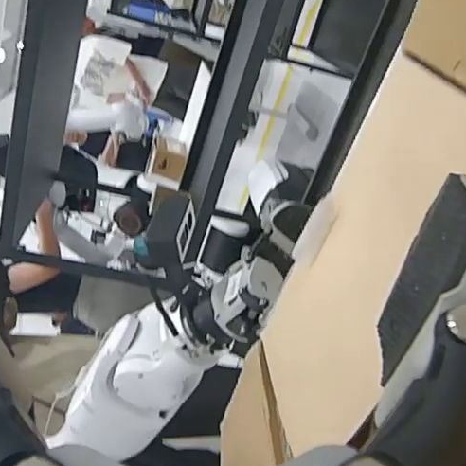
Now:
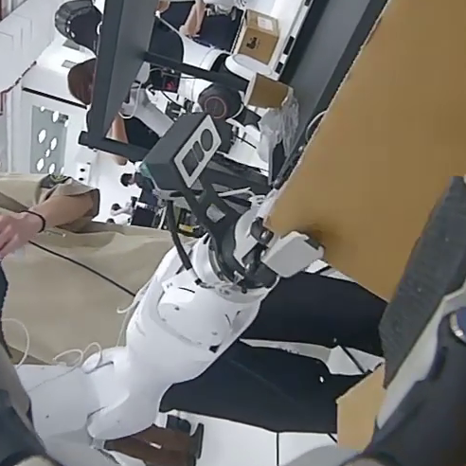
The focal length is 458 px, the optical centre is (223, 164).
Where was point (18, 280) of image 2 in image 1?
out of view
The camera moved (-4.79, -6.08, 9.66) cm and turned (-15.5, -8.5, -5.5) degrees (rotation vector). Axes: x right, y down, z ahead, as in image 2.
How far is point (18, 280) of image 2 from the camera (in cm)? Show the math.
Match in image 1: out of view, so can't triangulate
Depth by eye ≈ 76.0 cm
